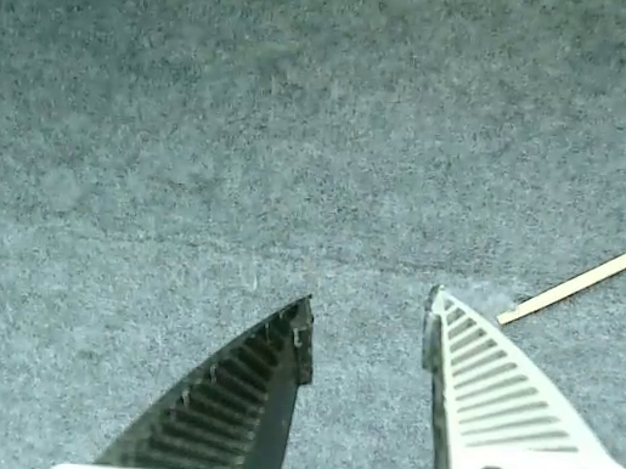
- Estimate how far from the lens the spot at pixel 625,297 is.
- 9.0 in
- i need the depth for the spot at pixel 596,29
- 9.0 in
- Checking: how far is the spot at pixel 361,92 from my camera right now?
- 10.1 in
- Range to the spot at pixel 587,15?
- 9.0 in
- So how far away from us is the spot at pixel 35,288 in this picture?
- 11.9 in
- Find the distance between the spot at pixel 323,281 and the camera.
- 10.3 in
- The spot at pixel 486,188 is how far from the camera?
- 9.5 in
